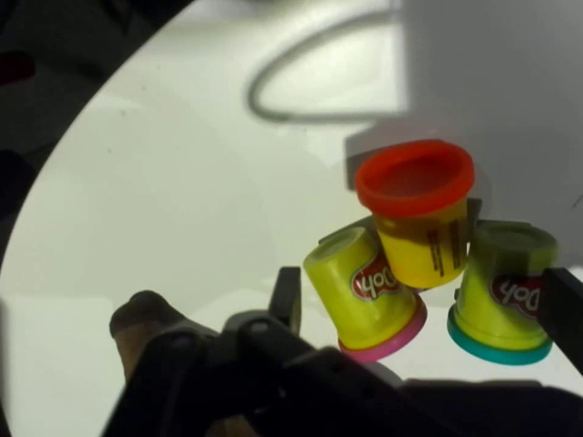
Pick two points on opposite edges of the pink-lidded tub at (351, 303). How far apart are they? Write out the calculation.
Actual size ≈ 6.9 cm
Edge pixels: (324, 237), (398, 348)
Size in pixels = √((398 − 324)² + (348 − 237)²) = 133 px
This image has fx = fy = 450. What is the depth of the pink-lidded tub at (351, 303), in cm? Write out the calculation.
Distance from the camera = focal length × actual size / size in pixels = 450 × 6.9 / 133 = 23.3 cm
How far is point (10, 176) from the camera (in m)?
0.269
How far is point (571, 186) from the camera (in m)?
0.213
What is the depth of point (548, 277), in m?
0.153
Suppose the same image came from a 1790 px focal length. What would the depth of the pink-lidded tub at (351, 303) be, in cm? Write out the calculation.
Distance from the camera = focal length × actual size / size in pixels = 1790 × 6.9 / 133 = 92.9 cm
